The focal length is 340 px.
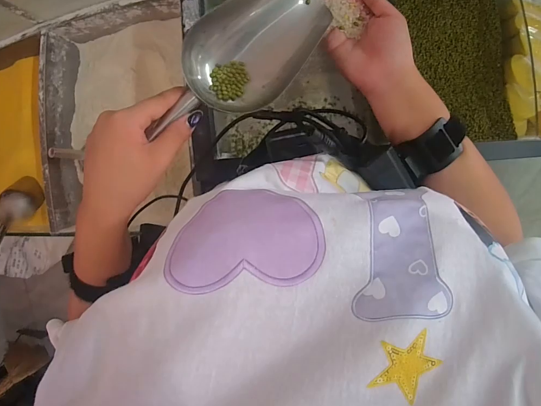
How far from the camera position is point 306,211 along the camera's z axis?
17.3 centimetres

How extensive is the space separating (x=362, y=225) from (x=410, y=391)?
0.285ft

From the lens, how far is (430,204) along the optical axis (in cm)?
17.2

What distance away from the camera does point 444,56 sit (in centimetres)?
50.8

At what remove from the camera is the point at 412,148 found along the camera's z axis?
264 millimetres

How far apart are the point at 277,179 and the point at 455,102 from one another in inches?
19.73

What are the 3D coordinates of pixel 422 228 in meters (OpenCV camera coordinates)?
(0.080, 0.015, 0.163)

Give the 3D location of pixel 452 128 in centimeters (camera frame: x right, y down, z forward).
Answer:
(15.7, -6.0, 25.0)

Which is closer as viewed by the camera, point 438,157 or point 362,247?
point 362,247

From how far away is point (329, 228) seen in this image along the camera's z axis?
16.7cm

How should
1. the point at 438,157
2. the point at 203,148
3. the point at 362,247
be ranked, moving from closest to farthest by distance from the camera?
the point at 362,247 < the point at 438,157 < the point at 203,148

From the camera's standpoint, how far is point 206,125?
0.453 m

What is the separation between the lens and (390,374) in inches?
5.05

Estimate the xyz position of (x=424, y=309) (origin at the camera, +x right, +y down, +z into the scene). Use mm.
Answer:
(72, 50, 138)

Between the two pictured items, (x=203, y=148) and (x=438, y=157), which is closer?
(x=438, y=157)

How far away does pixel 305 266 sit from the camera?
159mm

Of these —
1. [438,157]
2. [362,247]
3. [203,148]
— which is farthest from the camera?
[203,148]

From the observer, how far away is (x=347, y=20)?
28.2 centimetres

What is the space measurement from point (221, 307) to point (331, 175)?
0.151 meters

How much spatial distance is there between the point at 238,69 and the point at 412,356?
0.272 metres

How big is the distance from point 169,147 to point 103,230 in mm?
83

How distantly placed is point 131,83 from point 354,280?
59.4 cm
